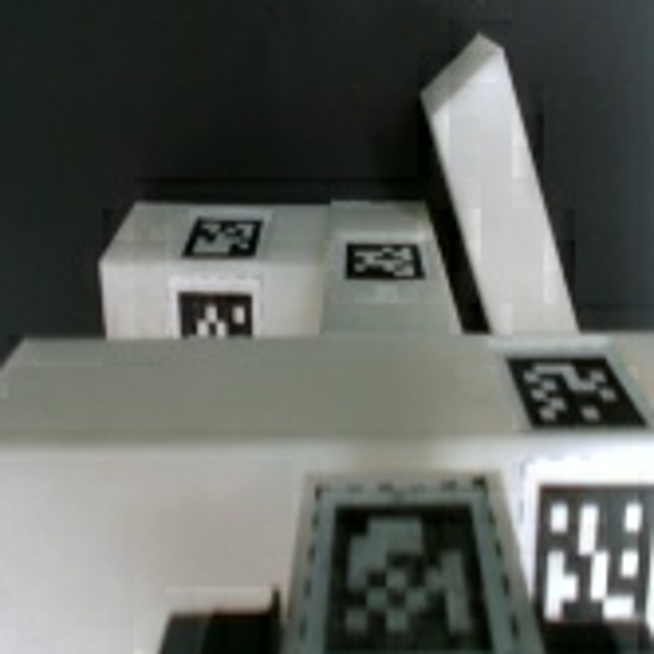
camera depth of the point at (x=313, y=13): 188 mm
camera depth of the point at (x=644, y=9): 182 mm
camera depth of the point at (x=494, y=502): 84 mm
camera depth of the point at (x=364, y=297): 144 mm
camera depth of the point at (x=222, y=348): 122 mm
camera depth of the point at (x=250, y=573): 104 mm
